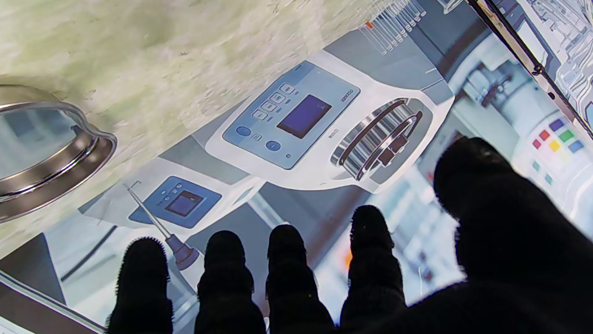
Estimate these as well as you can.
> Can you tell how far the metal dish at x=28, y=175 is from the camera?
26.1 cm.
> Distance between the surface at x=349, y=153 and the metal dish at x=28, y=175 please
58.7 cm or so.
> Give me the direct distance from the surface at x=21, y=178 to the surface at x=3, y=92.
They're about 13.2 cm apart.
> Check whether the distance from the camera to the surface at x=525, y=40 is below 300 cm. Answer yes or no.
yes
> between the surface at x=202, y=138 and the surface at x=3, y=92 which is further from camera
That's the surface at x=202, y=138.
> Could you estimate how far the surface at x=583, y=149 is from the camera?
Around 108.4 cm.
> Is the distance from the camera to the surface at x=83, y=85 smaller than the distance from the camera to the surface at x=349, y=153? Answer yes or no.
yes
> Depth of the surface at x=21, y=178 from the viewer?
I'd say 25.8 cm.
